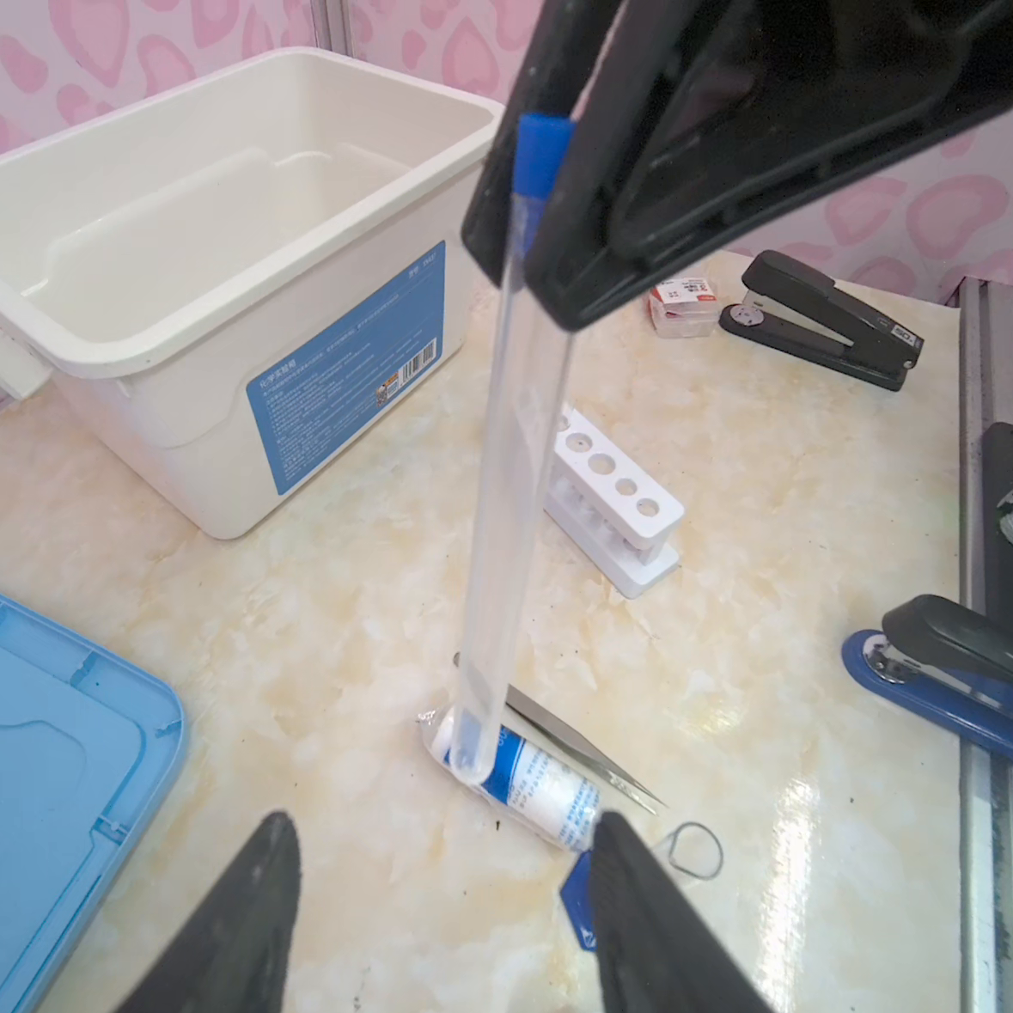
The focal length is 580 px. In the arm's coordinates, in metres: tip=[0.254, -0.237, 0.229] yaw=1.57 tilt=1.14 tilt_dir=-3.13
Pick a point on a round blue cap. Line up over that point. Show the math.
Round blue cap: at (543, 131)
Going straight down, the gripper lands at: (448, 953)
Gap right in the image ≈ 0.019 m
Gap up in the image ≈ 0.078 m
Image right, in the arm's axes = (cos(yaw), sin(yaw)) = (cos(1.57), sin(1.57)) = (0.001, 1.000)
Image up, in the arm's axes = (-sin(yaw), cos(yaw)) = (-1.000, 0.001)
Move = gap right × image right + gap up × image up = 0.019 × (0.001, 1.000) + 0.078 × (-1.000, 0.001) = (-0.078, 0.019) m
Target = tip + move = (0.254, -0.237) + (-0.078, 0.019) = (0.176, -0.218) m
Length of the move = √((-0.078)² + 0.019²) = 0.080 m
Lined up already (within 0.02 m)? 0.080 ≥ 0.02, so no
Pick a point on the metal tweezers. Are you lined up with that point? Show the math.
Metal tweezers: at (543, 717)
Going straight down, the gripper lands at: (448, 953)
Gap right in the image ≈ 0.055 m
Gap up in the image ≈ 0.100 m
Image right, in the arm's axes = (cos(yaw), sin(yaw)) = (cos(1.57), sin(1.57)) = (0.001, 1.000)
Image up, in the arm's axes = (-sin(yaw), cos(yaw)) = (-1.000, 0.001)
Move = gap right × image right + gap up × image up = 0.055 × (0.001, 1.000) + 0.100 × (-1.000, 0.001) = (-0.100, 0.055) m
Target = tip + move = (0.254, -0.237) + (-0.100, 0.055) = (0.154, -0.182) m
Length of the move = √((-0.100)² + 0.055²) = 0.114 m
Lined up (within 0.02 m)? 0.114 ≥ 0.02, so no
